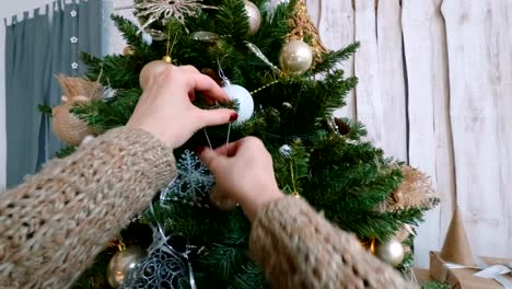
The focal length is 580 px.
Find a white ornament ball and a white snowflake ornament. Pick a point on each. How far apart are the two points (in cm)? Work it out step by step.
White ornament ball: at (241, 101), depth: about 90.0 cm
White snowflake ornament: at (188, 181), depth: about 92.9 cm
Gap across the image: about 15.1 cm
Depth gap = 92.9 - 90.0 = 2.9 cm
Distance = sqrt(gap across the image^2 + depth gap^2) = sqrt(15.1^2 + 2.9^2) = 15.4 cm
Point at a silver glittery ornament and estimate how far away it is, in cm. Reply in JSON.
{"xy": [295, 57], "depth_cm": 97.7}
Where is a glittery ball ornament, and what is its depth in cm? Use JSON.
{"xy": [70, 122], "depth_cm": 107.3}
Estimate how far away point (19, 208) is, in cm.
64.1
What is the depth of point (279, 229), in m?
0.651
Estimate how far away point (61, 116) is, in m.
1.083
